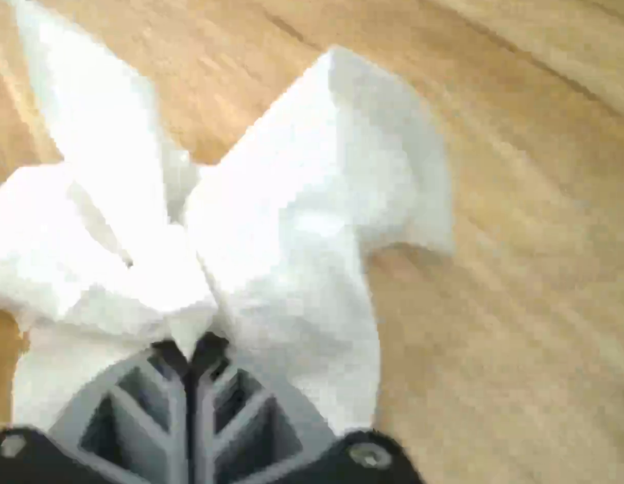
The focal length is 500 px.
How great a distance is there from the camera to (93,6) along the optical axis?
0.23 m

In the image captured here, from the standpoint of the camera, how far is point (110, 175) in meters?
0.12

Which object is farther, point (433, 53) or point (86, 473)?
point (433, 53)

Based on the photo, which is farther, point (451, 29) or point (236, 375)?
point (451, 29)

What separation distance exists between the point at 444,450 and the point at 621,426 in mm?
39

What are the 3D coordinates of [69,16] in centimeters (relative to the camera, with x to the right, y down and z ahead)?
(-11.7, -11.3, 22.2)

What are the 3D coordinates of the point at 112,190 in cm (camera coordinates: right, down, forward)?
(-4.7, -1.2, 11.4)

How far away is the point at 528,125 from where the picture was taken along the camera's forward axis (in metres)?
0.16

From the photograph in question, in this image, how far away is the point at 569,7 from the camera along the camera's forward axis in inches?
7.77

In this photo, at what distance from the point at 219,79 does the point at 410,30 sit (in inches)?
2.93

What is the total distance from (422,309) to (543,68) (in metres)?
0.10

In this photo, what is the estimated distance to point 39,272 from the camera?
0.347ft

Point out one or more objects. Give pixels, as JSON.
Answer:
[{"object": "crumpled white tissue", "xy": [286, 205]}]

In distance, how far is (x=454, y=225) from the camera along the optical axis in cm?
14.0

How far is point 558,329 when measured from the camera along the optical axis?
12.3cm

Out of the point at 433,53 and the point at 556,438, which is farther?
the point at 433,53

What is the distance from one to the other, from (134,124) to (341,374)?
77mm

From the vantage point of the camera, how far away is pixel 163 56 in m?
0.19
